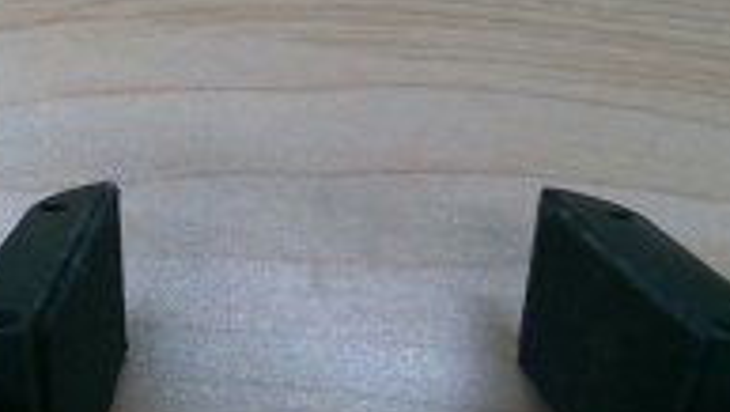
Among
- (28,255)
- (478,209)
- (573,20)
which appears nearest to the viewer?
(28,255)

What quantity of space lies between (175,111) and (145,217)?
0.019 meters

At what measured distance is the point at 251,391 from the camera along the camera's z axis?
10.4cm

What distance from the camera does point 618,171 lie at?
129 millimetres

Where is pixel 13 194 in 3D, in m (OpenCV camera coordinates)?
(-0.051, -0.002, 0.113)

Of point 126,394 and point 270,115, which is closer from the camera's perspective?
point 126,394

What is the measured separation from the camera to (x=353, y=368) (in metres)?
0.108

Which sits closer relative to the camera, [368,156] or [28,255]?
[28,255]

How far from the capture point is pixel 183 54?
0.427ft

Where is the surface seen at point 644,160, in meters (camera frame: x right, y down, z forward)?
(0.042, -0.007, 0.131)

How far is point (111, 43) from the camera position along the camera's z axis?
130 mm

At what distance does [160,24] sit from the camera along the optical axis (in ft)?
0.435

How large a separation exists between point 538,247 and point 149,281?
2.02 inches

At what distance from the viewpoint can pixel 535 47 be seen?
0.458 feet

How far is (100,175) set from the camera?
11.7 centimetres

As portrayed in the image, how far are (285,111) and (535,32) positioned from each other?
1.77 inches

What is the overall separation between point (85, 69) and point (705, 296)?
0.094 meters

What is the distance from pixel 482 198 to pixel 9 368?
0.254 ft

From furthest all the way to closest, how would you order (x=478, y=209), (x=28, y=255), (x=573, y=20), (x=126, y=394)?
1. (x=573, y=20)
2. (x=478, y=209)
3. (x=126, y=394)
4. (x=28, y=255)

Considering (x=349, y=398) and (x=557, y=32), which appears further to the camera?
(x=557, y=32)

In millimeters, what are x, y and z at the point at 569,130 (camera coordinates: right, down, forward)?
(31, -12, 132)

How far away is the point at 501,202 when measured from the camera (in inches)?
4.86

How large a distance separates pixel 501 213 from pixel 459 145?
1.3cm
